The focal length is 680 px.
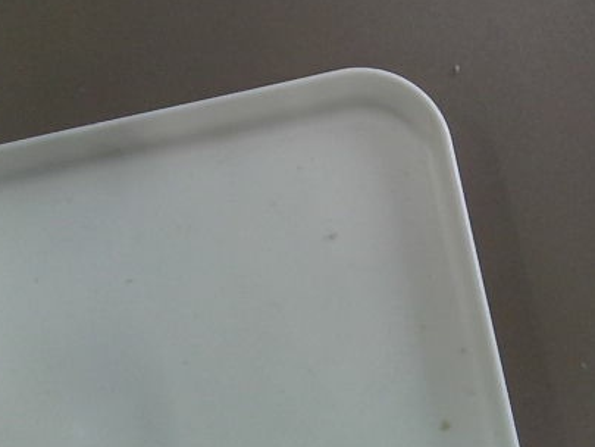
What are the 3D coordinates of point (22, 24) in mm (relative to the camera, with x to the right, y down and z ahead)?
(-113, -82, 294)

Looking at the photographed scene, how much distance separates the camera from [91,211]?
0.888ft

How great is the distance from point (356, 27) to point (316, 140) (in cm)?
4.8

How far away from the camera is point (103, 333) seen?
26.1 cm

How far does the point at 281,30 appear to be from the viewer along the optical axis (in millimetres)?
272

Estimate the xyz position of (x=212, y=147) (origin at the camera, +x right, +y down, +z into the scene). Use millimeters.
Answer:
(-32, -29, 266)

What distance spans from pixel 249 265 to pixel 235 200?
25mm

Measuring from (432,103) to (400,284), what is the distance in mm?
68

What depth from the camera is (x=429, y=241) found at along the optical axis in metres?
0.243

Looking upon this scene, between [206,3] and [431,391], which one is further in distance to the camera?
[206,3]

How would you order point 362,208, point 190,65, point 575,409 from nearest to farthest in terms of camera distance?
point 575,409, point 362,208, point 190,65

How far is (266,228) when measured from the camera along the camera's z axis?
25.6 centimetres

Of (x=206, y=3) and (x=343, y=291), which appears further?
(x=206, y=3)

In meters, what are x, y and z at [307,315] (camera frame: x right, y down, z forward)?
(0.004, 0.033, 0.247)

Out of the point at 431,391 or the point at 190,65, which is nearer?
the point at 431,391

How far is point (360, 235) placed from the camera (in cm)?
24.9

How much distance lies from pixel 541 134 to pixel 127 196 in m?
0.159

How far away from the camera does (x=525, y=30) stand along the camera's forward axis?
0.828ft

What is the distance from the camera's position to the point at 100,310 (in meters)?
0.262

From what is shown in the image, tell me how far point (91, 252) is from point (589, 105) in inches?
7.68

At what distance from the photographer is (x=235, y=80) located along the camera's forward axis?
0.271 metres

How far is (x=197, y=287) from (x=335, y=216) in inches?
2.28

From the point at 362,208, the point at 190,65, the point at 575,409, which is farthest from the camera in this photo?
the point at 190,65
